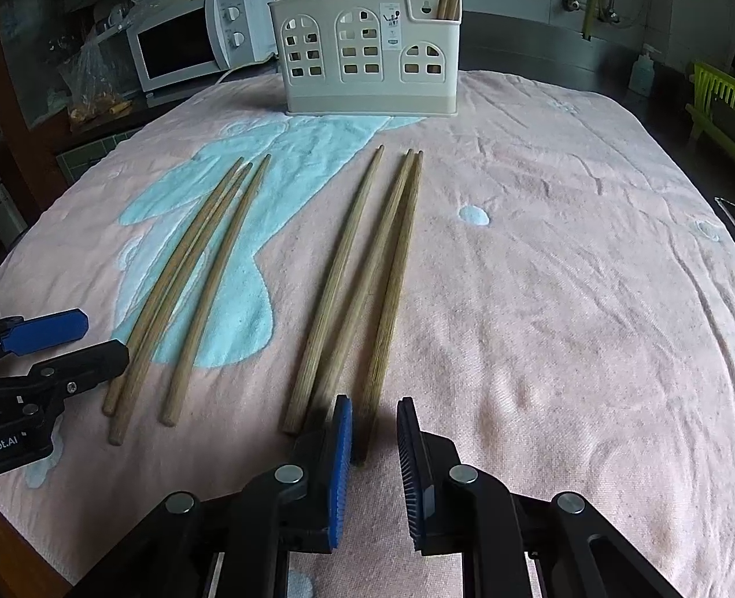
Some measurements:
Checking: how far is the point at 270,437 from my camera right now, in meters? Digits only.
0.128
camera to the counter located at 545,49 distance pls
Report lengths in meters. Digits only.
0.785
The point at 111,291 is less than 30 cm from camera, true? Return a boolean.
True
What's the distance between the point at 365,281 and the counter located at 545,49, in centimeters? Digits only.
111.1
